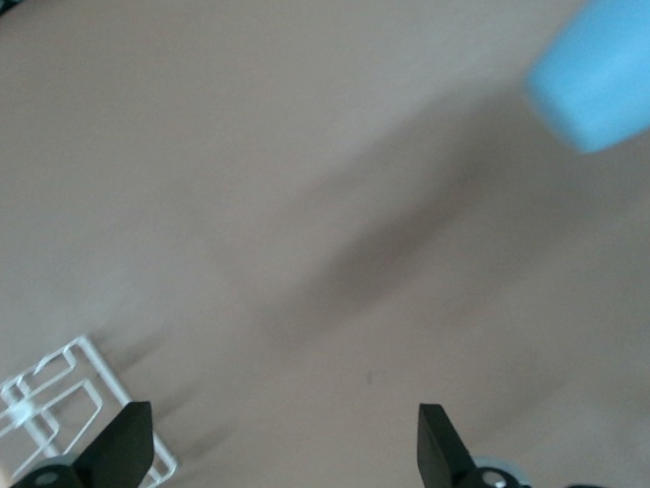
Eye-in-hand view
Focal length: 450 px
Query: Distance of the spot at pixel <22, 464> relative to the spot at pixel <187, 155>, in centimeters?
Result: As the crow flies, the spot at pixel <187, 155> to the spot at pixel <22, 464> is 49.1 cm.
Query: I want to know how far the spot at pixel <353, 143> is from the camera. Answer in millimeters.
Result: In camera coordinates, the spot at pixel <353, 143> has a depth of 621 mm.
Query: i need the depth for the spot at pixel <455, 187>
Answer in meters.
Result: In this image, the depth of the spot at pixel <455, 187> is roughly 0.631 m.
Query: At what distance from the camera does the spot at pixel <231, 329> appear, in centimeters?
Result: The distance between the lens and the spot at pixel <231, 329> is 61.8 cm.
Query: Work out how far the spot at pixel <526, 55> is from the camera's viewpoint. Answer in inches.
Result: The camera is separated from the spot at pixel <526, 55> by 24.8 in.
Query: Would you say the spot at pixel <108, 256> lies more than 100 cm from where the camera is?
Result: no
